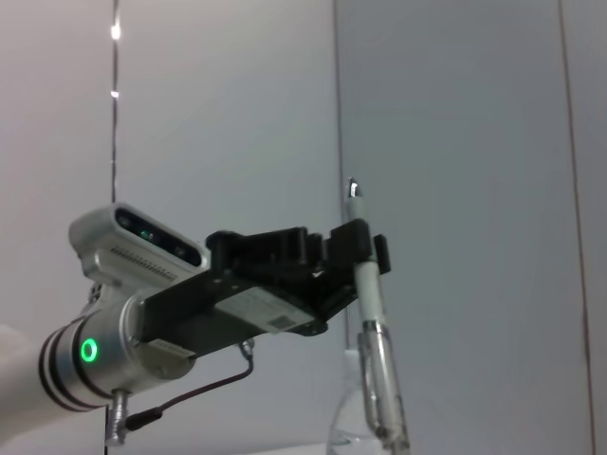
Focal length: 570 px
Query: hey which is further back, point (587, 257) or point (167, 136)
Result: point (167, 136)
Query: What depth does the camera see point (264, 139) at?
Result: about 90 cm
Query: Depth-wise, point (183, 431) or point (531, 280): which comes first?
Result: point (531, 280)
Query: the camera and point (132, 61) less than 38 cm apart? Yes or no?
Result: no
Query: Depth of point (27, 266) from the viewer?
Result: about 73 cm
